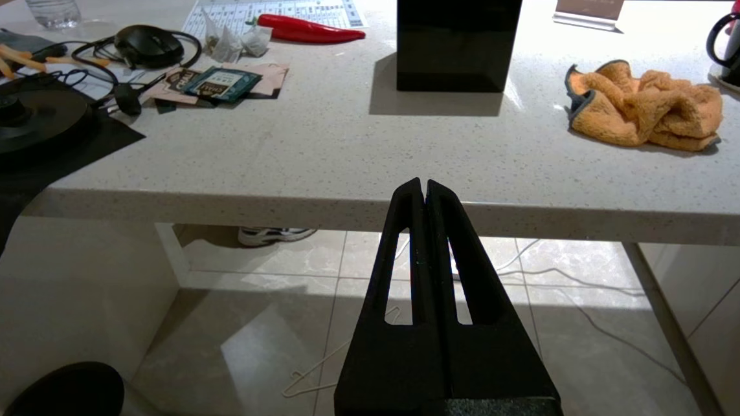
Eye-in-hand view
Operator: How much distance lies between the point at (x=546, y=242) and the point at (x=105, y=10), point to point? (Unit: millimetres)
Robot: 1405 millimetres
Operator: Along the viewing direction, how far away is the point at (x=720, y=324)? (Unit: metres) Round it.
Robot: 0.97 metres
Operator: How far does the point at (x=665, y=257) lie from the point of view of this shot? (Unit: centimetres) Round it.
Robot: 120 centimetres
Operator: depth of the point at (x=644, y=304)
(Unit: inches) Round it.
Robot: 50 inches
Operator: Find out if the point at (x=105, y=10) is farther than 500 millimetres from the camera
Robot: yes
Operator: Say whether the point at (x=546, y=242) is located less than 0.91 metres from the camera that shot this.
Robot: no
